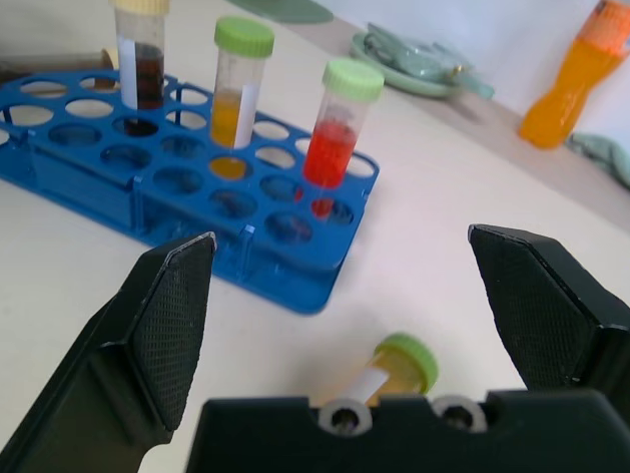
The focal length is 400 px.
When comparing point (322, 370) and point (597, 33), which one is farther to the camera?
point (597, 33)

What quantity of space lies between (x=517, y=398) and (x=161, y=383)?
57 millimetres

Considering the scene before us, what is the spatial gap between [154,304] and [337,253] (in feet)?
0.53

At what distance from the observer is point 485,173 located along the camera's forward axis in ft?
1.55

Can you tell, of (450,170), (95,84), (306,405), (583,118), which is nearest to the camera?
(306,405)

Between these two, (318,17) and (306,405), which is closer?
(306,405)

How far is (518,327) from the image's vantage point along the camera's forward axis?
0.272 ft

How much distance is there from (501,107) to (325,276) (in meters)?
0.54

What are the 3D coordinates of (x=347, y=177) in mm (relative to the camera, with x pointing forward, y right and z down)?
(277, 23, -40)

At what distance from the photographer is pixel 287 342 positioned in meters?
0.23

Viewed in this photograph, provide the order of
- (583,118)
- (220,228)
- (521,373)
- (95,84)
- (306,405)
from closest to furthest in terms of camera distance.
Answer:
1. (306,405)
2. (521,373)
3. (220,228)
4. (95,84)
5. (583,118)

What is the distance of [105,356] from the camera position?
6.0 centimetres

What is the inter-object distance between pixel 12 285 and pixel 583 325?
0.24m

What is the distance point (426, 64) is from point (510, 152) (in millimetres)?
177

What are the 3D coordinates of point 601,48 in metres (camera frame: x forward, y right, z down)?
(0.474, 0.342, -0.224)

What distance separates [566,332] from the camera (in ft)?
0.22

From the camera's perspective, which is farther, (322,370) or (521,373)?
(322,370)

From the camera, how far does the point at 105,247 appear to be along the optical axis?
24.0 centimetres

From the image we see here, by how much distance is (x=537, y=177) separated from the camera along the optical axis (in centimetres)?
50.9

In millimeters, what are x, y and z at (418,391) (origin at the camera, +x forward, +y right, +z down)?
(192, 50, 75)

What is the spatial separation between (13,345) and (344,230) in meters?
0.18

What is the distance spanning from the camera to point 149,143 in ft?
0.81

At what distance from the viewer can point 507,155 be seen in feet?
1.74
